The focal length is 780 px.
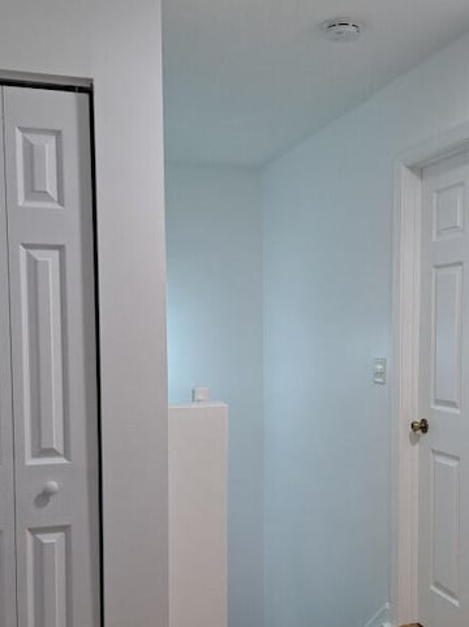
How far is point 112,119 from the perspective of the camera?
88.1 inches

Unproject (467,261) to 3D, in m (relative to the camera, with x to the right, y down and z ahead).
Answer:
(0.91, -0.20, 3.00)

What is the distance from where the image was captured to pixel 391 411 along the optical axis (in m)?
3.41

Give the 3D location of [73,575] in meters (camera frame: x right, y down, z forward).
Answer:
(-0.46, 0.74, 2.20)

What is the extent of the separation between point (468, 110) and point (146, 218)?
1.37m

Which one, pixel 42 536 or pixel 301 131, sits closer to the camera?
pixel 42 536

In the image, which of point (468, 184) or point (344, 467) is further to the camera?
point (344, 467)

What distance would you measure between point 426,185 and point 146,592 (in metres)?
2.06

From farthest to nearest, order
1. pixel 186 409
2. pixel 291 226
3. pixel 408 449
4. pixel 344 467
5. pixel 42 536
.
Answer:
pixel 291 226 → pixel 344 467 → pixel 408 449 → pixel 186 409 → pixel 42 536

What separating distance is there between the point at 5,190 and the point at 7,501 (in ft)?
2.75

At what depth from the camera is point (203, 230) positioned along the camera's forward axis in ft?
17.4

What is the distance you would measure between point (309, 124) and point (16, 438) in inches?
106

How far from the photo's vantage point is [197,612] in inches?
109

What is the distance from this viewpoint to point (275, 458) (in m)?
5.12

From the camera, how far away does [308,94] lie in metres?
3.71

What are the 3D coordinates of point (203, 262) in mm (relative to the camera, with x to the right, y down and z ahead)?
(-198, -333, 5287)

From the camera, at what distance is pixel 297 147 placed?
4708 mm

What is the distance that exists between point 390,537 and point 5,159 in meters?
2.28

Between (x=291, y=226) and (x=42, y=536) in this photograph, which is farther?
(x=291, y=226)

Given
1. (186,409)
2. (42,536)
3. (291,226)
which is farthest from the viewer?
(291,226)

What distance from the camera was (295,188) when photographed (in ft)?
15.7

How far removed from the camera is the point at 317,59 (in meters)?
3.23

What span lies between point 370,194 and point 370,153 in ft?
0.64
